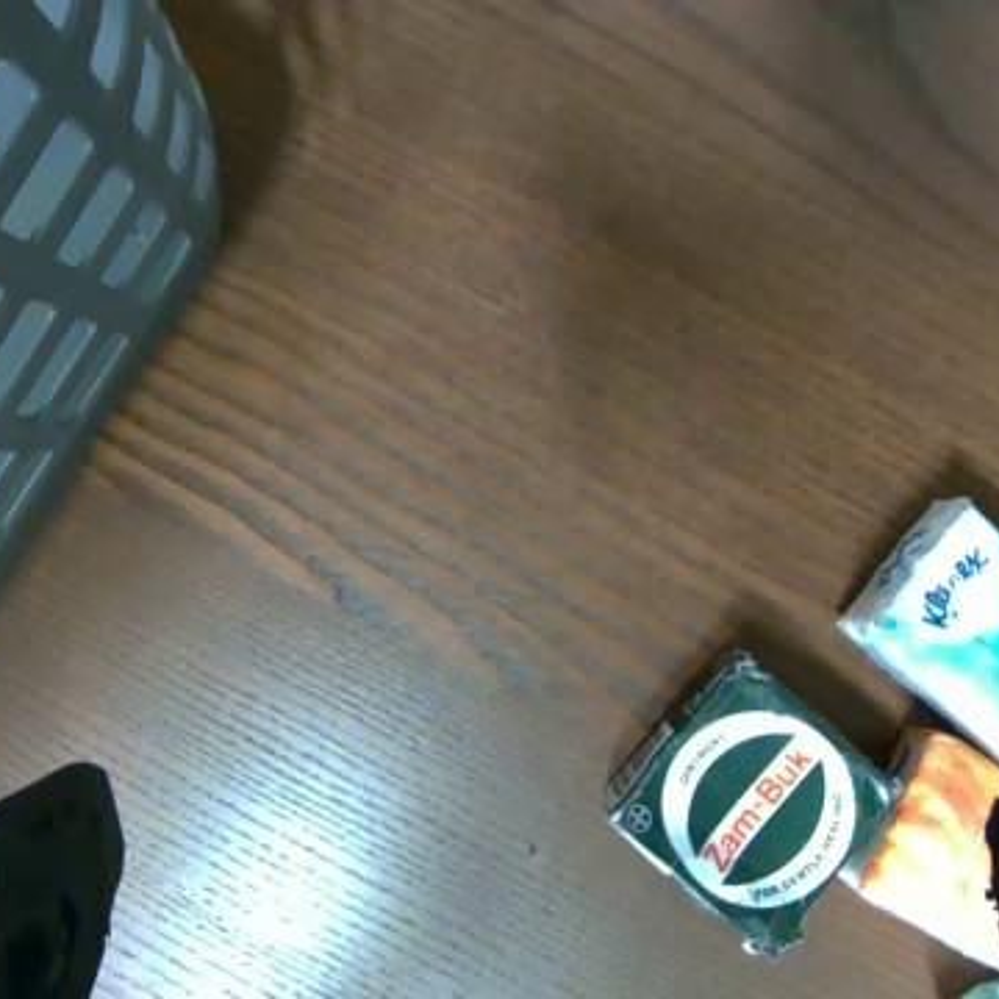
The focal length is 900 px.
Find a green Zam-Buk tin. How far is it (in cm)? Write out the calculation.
Location: (747, 800)
Endpoints: (660, 720), (831, 875)
Size in the image = sqrt((831 - 660)**2 + (875 - 720)**2) = 231 px
Actual size ~ 6.5 cm
Depth = focal length * actual size / size in the image = 900 * 6.5 / 231 = 25.3 cm
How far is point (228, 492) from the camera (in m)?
0.28
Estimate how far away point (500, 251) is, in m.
0.29
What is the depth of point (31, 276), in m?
0.19
